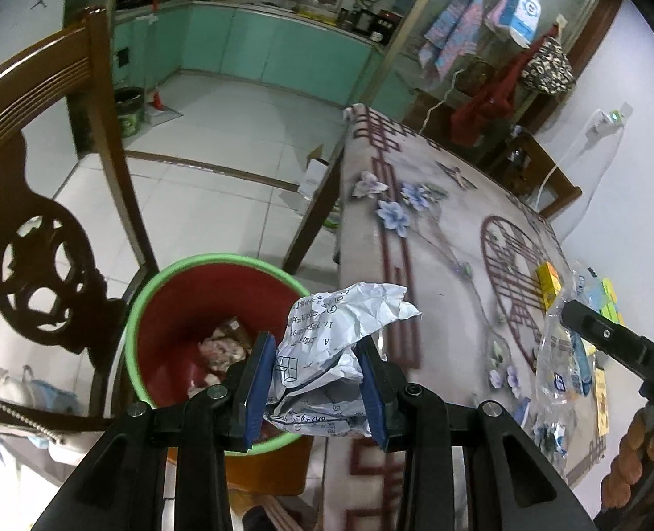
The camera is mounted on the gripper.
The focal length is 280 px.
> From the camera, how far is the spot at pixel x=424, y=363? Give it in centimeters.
about 25.2 cm
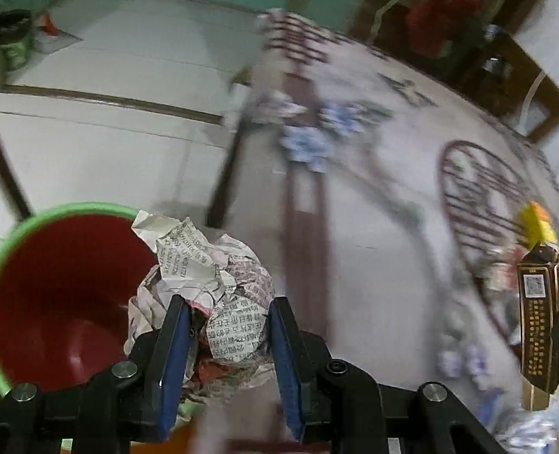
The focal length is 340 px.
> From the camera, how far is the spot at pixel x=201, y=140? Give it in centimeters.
about 123.2 cm
